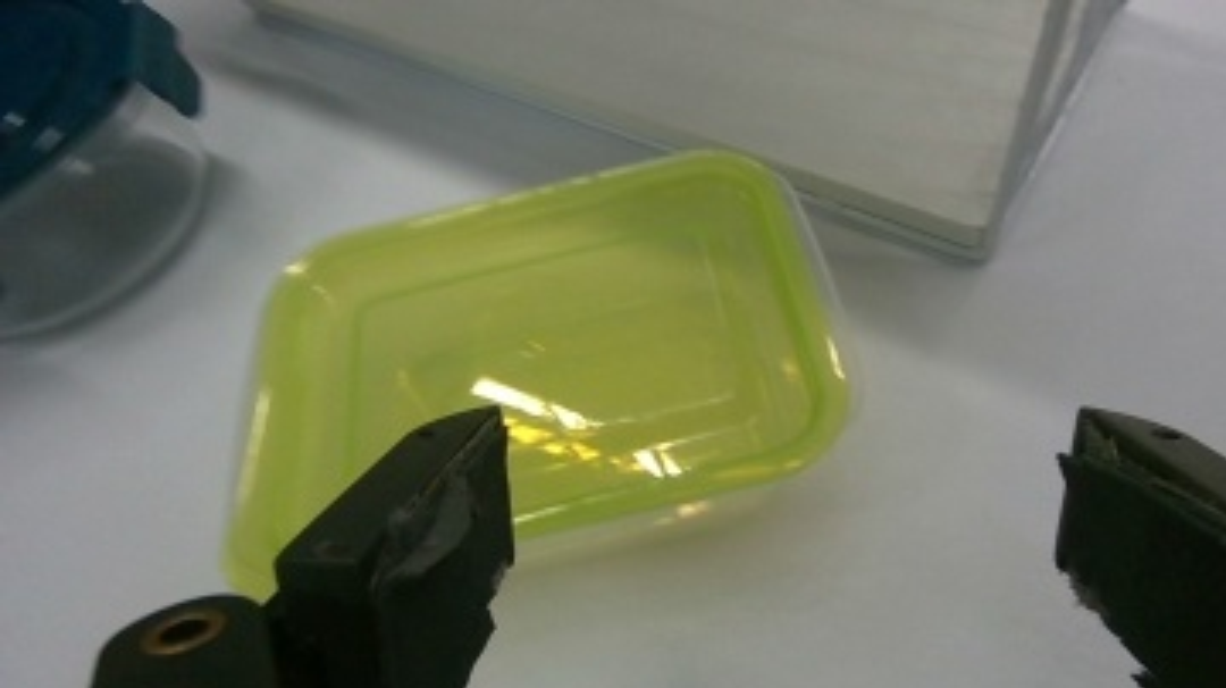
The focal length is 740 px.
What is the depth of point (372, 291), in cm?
21.6
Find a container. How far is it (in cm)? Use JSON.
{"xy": [607, 301], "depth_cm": 20.8}
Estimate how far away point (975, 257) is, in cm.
25.3
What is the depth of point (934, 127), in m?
0.27
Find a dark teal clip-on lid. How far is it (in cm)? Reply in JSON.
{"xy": [83, 45], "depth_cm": 26.0}
